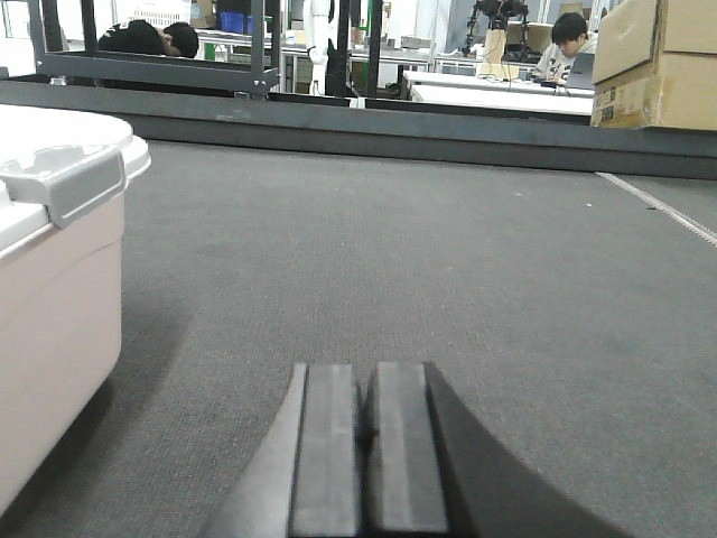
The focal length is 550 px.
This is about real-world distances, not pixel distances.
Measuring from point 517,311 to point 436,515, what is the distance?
0.418 m

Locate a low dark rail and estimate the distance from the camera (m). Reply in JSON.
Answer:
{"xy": [448, 129], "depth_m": 0.962}

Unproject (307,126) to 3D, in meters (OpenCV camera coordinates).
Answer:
(-0.087, -0.211, 0.957)

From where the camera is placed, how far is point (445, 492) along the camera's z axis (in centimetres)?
7.8

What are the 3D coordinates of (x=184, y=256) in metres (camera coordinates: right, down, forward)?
(-0.168, 0.006, 0.541)

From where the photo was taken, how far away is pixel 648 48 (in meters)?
0.931

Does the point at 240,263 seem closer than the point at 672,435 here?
No

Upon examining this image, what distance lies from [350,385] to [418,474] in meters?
0.025

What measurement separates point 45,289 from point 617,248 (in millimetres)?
581

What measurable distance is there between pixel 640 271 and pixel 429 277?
0.221 meters

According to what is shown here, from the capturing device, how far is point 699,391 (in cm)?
38.0

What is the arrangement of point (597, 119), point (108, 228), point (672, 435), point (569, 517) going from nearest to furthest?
1. point (569, 517)
2. point (108, 228)
3. point (672, 435)
4. point (597, 119)

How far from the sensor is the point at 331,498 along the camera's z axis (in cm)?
7.6

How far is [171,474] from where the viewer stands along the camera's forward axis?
0.283 meters

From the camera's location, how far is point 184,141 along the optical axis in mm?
1006

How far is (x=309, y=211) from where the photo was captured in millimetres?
694

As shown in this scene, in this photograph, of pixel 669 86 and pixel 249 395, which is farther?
pixel 669 86

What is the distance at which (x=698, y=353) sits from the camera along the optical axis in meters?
0.426
